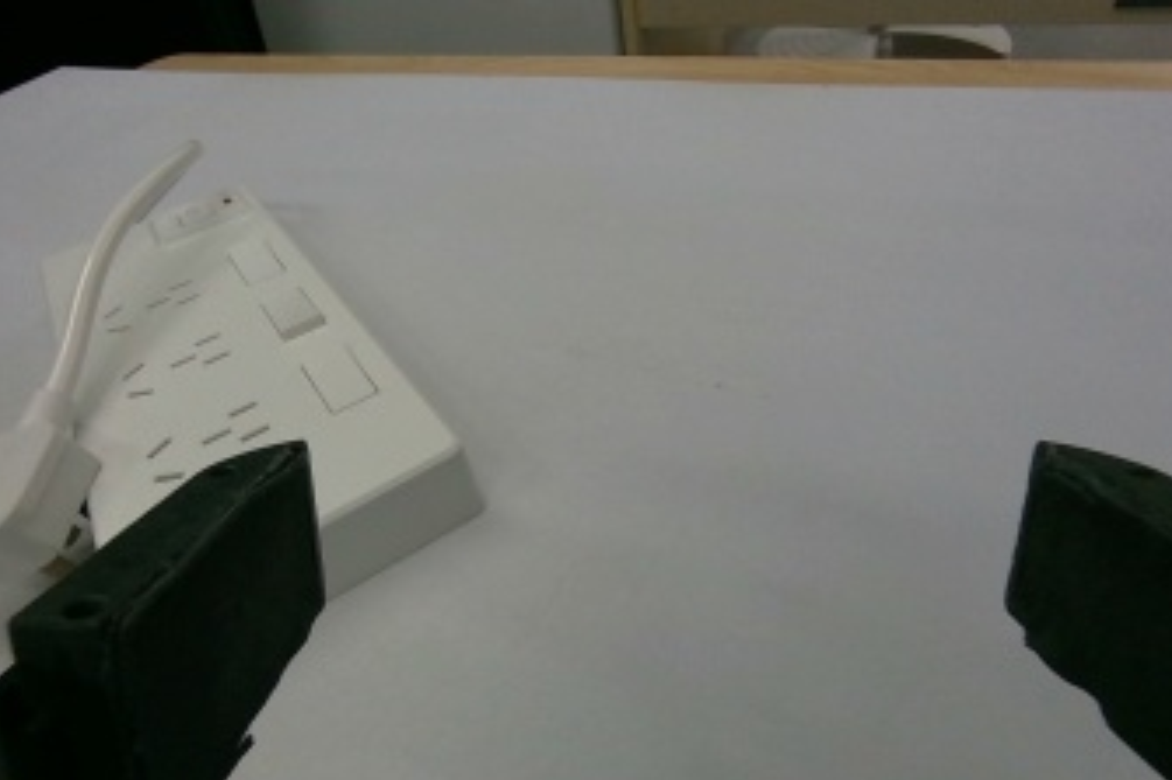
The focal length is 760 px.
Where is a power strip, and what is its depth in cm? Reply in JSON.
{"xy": [236, 365], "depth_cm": 22.6}
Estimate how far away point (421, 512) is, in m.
0.191
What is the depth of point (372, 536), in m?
0.186
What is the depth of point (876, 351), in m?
0.229
